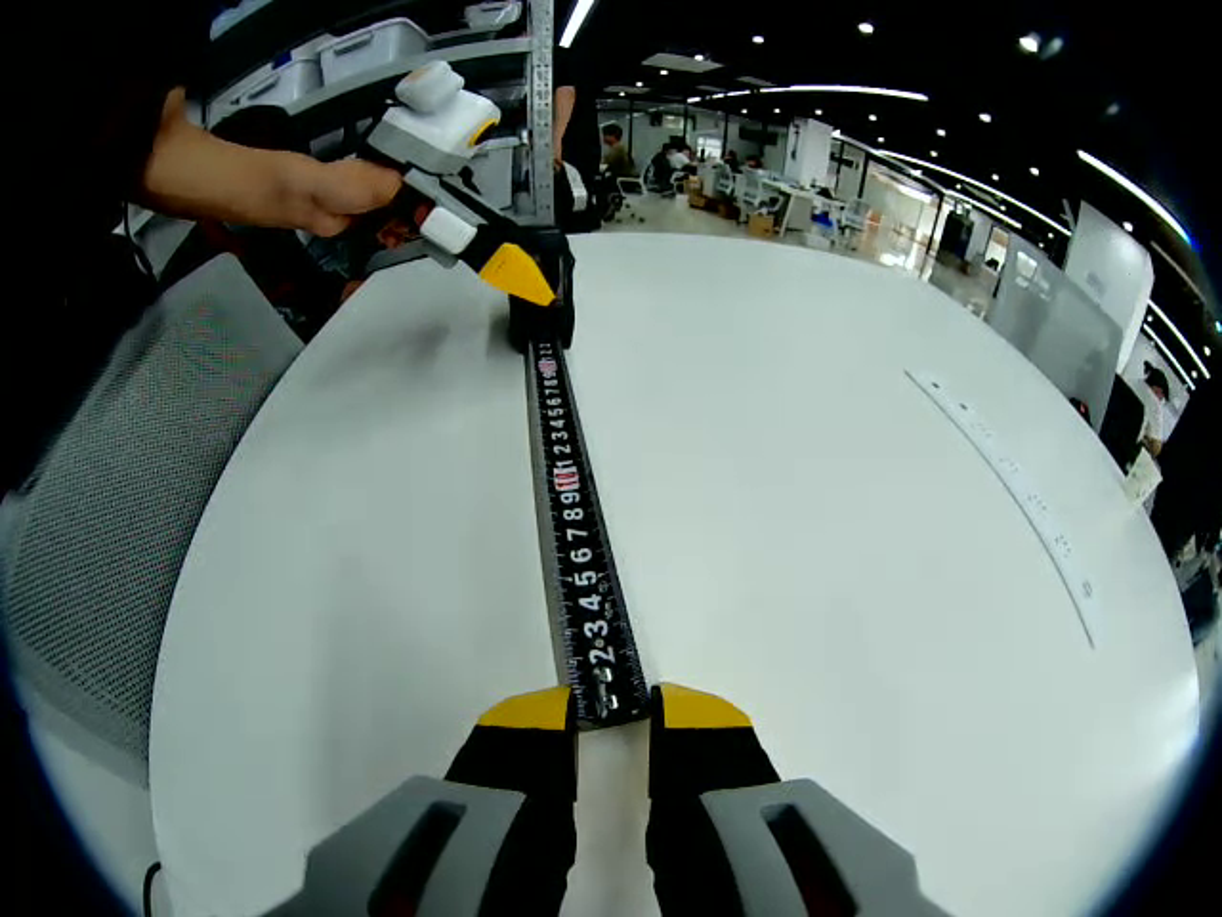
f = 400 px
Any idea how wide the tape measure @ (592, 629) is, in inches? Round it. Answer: 1 in
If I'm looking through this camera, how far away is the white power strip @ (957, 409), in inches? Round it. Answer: 10 in
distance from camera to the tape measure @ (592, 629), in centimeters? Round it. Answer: 13 cm
